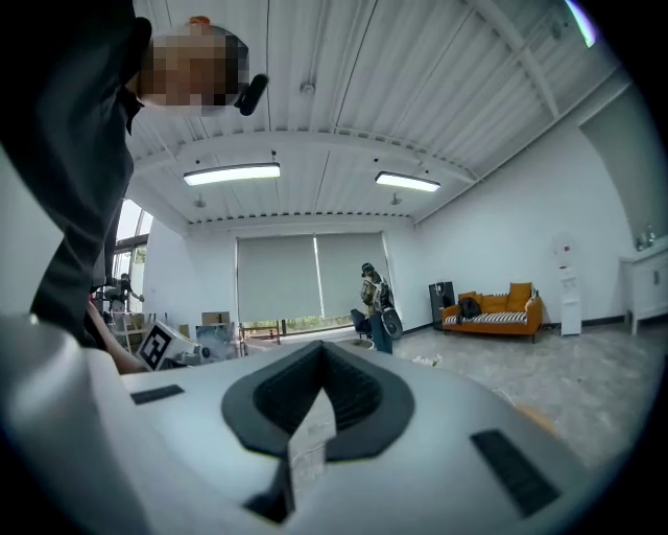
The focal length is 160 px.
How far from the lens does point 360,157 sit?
205.1 cm

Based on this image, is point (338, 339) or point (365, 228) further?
point (365, 228)

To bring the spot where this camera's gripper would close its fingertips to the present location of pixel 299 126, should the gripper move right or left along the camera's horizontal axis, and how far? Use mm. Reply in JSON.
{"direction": "left", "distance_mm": 334}

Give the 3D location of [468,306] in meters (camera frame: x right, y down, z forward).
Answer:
(2.542, 0.722, 2.263)

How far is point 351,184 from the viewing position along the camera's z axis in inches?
105.10

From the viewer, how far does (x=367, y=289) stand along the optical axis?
2.60 meters

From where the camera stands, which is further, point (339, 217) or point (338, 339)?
point (339, 217)

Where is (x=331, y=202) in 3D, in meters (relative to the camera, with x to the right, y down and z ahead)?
(0.074, -1.365, 3.190)

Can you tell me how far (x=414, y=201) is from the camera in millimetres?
3346

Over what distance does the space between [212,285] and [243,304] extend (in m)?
0.82

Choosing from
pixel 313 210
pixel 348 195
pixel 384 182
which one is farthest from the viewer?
pixel 313 210

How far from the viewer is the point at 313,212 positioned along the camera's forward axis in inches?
138.96

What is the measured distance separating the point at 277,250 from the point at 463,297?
168.28 inches

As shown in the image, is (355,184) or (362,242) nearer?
(355,184)

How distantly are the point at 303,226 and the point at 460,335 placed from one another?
4.16 m

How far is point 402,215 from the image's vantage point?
13.437 feet

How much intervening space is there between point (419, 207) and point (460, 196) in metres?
1.07

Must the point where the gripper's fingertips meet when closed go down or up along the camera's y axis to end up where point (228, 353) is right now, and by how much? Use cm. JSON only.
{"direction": "down", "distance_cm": 149.2}

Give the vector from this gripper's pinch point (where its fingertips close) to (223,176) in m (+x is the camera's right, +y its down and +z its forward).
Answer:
(-1.258, -1.160, 1.456)

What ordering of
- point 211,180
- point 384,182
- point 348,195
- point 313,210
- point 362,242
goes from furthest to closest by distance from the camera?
point 362,242, point 313,210, point 348,195, point 384,182, point 211,180

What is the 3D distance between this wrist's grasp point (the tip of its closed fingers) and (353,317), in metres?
3.10

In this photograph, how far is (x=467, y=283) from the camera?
2.83m

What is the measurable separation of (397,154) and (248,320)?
13.292 feet

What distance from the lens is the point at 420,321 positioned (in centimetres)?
371.0

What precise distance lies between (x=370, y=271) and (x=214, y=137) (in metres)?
3.00

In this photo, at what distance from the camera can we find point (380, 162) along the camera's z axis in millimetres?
2156

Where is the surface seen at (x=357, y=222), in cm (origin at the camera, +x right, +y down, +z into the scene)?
(73.6, -111.8, 381.4)
